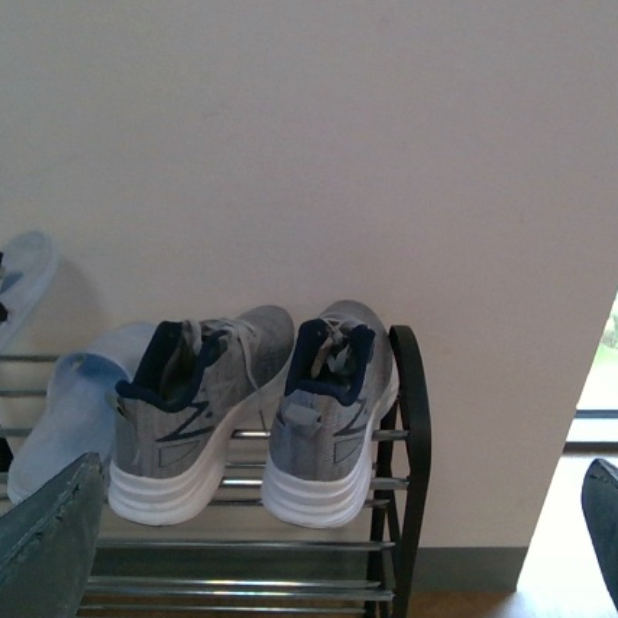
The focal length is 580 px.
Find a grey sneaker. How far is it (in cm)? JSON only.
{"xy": [207, 374], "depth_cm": 44.2}
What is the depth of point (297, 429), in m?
0.39
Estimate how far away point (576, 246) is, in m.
0.59
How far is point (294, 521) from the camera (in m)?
0.42
